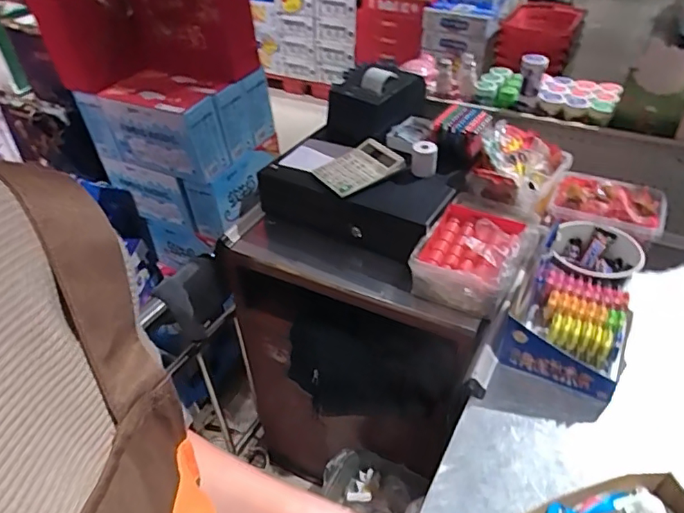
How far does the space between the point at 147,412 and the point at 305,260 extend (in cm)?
82.8

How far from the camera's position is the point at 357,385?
1.108m

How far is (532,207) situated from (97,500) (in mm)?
981

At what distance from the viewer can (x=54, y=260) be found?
0.778ft

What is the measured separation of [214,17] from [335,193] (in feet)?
2.061

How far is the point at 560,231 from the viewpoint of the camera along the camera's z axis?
0.978m

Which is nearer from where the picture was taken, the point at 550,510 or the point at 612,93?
the point at 550,510

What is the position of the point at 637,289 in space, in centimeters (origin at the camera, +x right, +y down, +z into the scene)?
(56.2, 6.2, 100.4)

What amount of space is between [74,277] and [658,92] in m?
1.322

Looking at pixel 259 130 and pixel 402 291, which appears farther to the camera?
pixel 259 130

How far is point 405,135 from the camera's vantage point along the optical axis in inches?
47.97

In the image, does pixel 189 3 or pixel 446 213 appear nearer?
pixel 446 213

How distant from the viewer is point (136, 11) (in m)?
1.436

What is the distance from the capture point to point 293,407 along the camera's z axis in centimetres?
141.7

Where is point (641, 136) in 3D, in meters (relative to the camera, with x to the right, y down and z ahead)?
(0.698, -0.280, 1.233)

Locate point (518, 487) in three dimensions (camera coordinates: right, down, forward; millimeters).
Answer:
(237, 310, 712)

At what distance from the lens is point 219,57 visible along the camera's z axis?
142.0cm

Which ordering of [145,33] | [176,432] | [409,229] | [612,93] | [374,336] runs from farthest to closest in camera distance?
[145,33]
[612,93]
[374,336]
[409,229]
[176,432]

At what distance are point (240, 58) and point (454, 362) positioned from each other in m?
0.963

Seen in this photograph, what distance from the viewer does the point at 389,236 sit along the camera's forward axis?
1049mm

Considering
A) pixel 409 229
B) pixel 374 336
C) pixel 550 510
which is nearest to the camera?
pixel 550 510

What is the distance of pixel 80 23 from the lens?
144.1 centimetres

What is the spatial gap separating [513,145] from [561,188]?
0.463 ft
